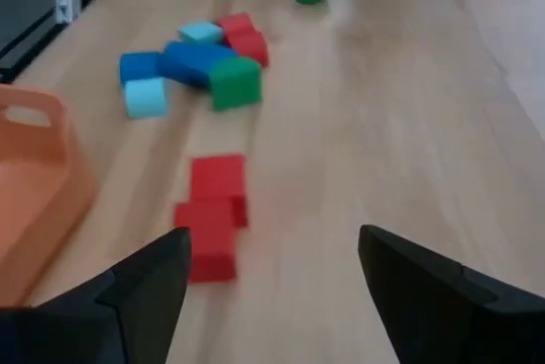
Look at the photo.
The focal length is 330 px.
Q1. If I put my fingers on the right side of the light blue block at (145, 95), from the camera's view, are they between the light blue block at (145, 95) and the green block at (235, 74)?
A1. yes

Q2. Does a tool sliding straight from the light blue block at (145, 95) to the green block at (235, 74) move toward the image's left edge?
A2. no

